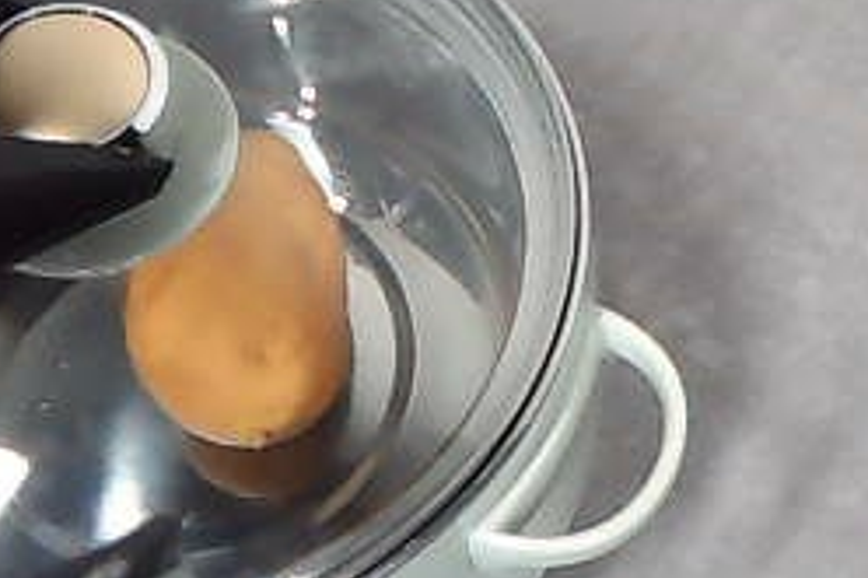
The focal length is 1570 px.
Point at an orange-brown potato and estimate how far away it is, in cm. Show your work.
Pixel: (239, 310)
Endpoints: (170, 415), (335, 215)
Apparent span = sqrt((335 - 170)^2 + (415 - 215)^2) = 259 px
True span: about 7.1 cm
Distance from the camera = focal length * true span / apparent span = 1570 * 7.1 / 259 = 43.0 cm
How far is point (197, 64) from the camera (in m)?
0.38
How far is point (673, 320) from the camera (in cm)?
55.0
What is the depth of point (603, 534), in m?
0.39
